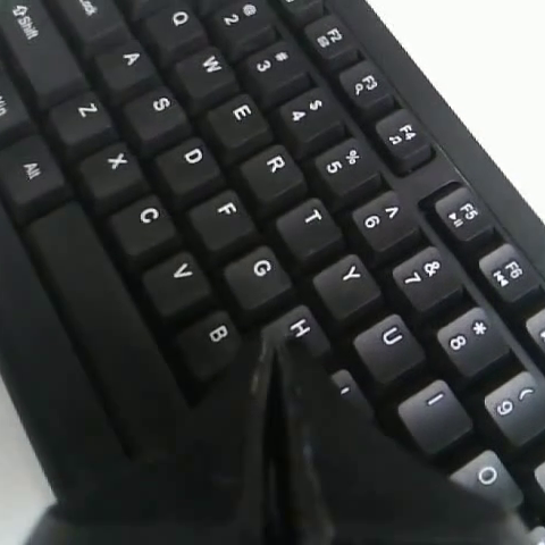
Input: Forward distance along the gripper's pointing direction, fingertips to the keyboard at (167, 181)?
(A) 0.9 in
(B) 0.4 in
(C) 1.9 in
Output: (C) 1.9 in
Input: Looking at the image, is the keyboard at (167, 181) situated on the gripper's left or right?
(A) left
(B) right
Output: (A) left
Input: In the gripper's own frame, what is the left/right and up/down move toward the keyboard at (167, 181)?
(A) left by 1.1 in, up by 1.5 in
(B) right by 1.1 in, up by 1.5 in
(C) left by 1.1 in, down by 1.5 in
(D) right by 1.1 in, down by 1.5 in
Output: (A) left by 1.1 in, up by 1.5 in
